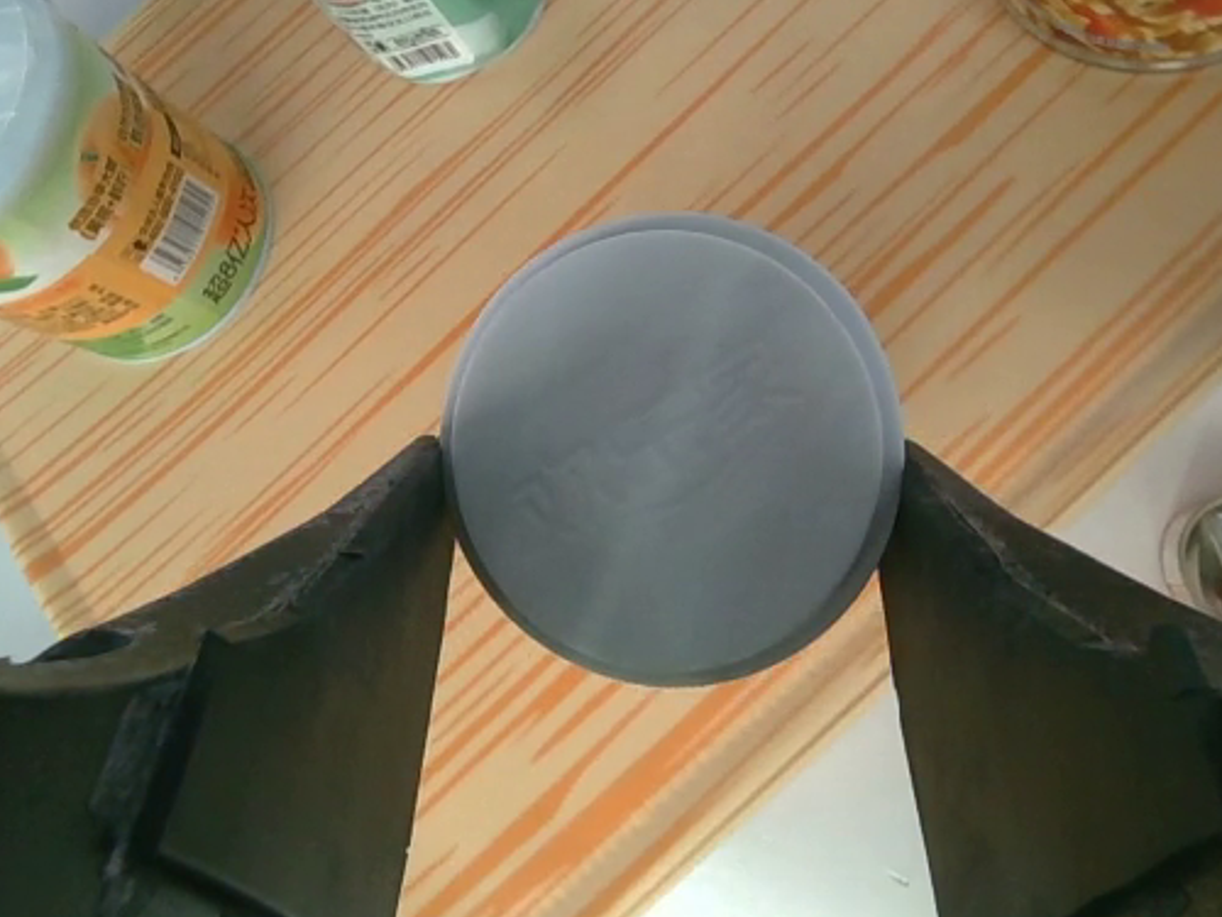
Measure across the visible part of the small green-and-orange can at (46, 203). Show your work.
Actual size ≈ 6.9 cm
Opposite edges: (5, 317), (102, 51)
Size in pixels = √((102 − 5)² + (317 − 51)²) = 283 px
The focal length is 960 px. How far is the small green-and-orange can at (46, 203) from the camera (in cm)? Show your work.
Distance = focal length × actual size ÷ size in pixels = 960 × 6.9 ÷ 283 = 23.4 cm
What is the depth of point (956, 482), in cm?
12.2
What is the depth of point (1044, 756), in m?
0.08
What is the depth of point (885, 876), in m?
0.48
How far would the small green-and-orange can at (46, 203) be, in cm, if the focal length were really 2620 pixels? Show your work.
Distance = focal length × actual size ÷ size in pixels = 2620 × 6.9 ÷ 283 = 63.9 cm
